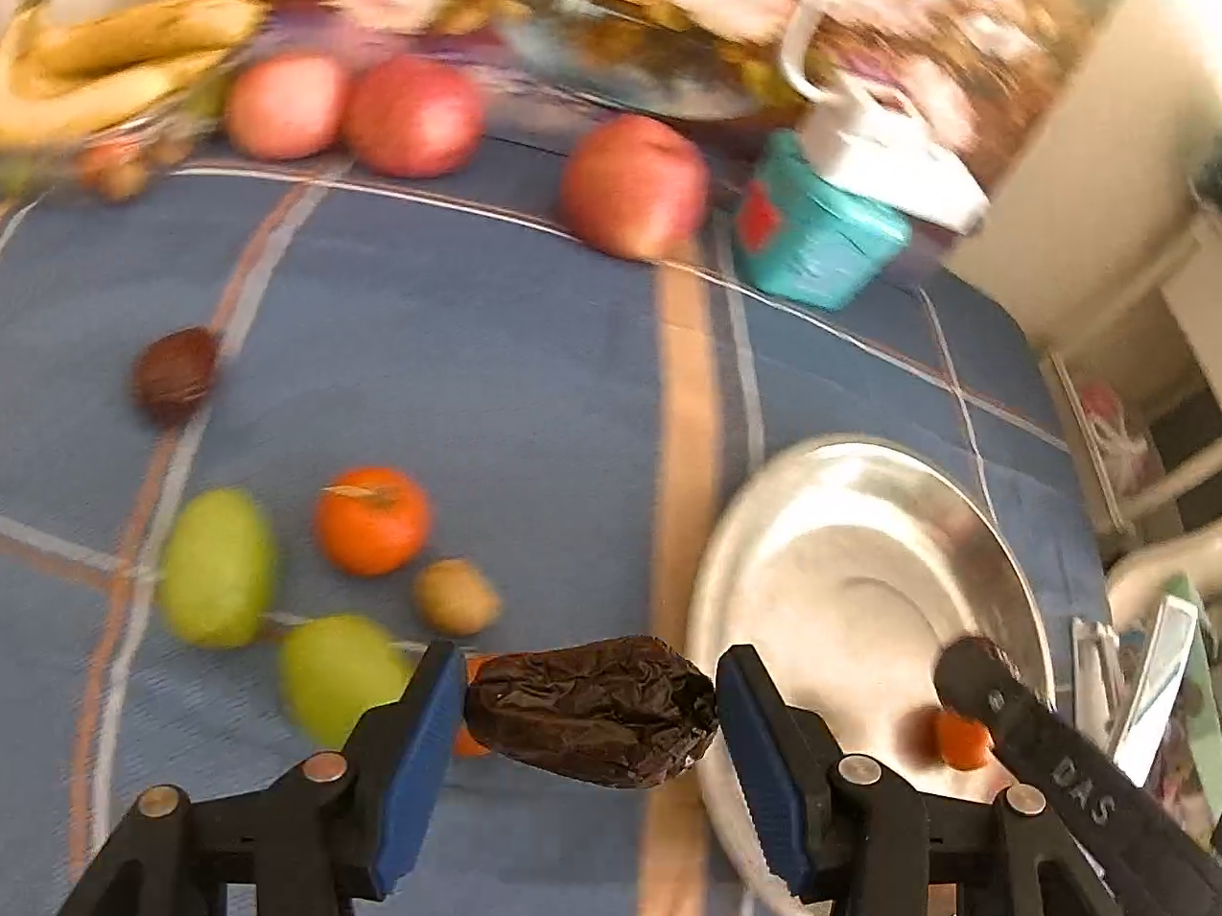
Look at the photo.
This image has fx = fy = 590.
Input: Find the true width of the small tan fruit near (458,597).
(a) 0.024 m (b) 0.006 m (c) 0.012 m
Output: (a) 0.024 m
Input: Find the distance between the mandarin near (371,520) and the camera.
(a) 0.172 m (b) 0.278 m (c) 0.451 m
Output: (a) 0.172 m
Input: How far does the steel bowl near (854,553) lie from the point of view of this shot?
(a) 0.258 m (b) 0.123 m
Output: (a) 0.258 m
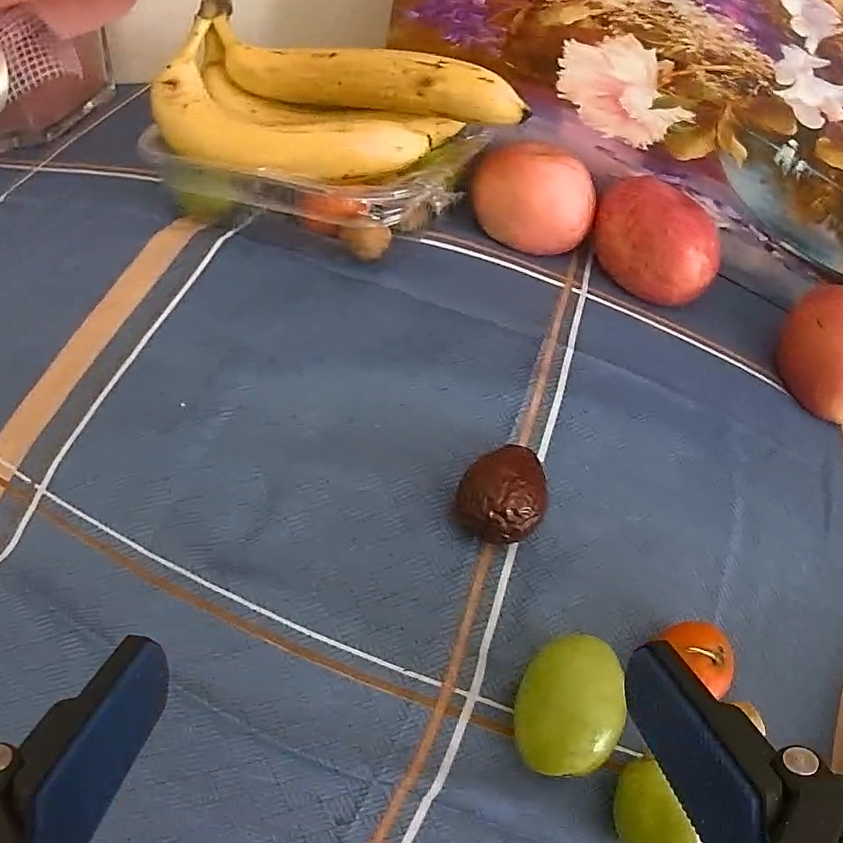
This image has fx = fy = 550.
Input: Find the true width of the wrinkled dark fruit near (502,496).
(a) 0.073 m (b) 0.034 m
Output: (b) 0.034 m
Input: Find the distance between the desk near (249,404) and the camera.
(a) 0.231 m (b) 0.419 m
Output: (a) 0.231 m
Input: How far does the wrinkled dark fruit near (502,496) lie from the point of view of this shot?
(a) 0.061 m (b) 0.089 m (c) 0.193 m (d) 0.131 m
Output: (c) 0.193 m
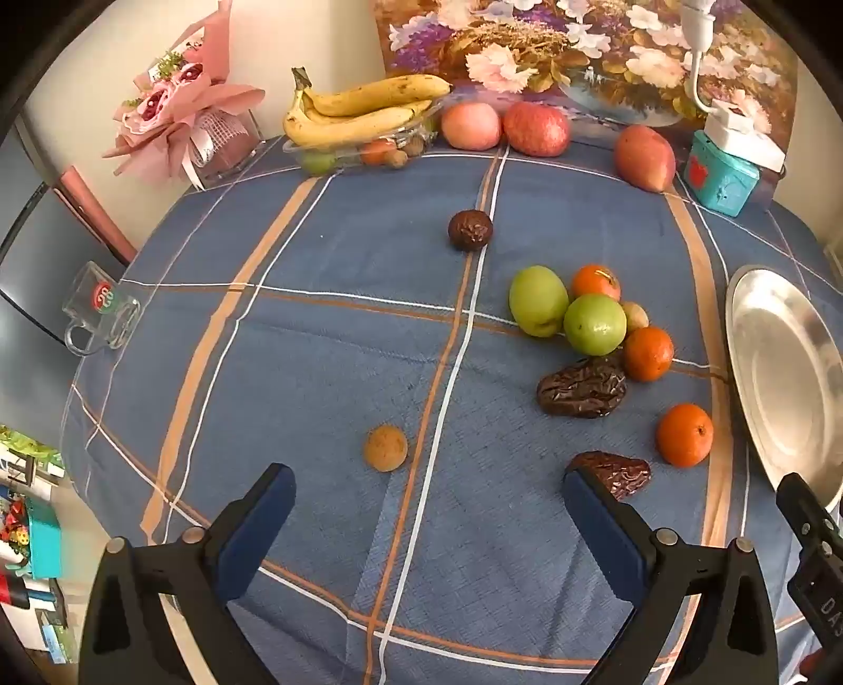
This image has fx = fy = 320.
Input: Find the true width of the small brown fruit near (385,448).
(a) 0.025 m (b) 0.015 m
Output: (a) 0.025 m
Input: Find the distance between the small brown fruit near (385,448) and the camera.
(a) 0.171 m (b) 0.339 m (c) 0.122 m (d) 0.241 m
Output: (a) 0.171 m
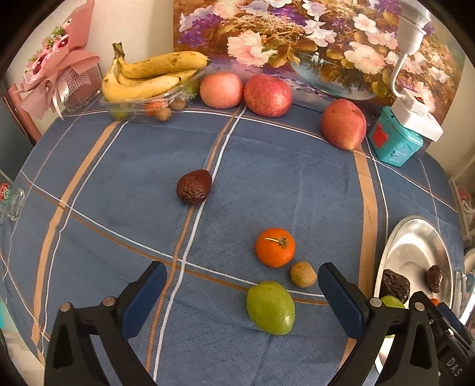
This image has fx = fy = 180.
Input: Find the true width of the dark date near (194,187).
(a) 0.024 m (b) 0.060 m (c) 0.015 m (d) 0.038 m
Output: (d) 0.038 m
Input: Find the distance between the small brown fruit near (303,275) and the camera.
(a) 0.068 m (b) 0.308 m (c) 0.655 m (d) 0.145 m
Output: (d) 0.145 m
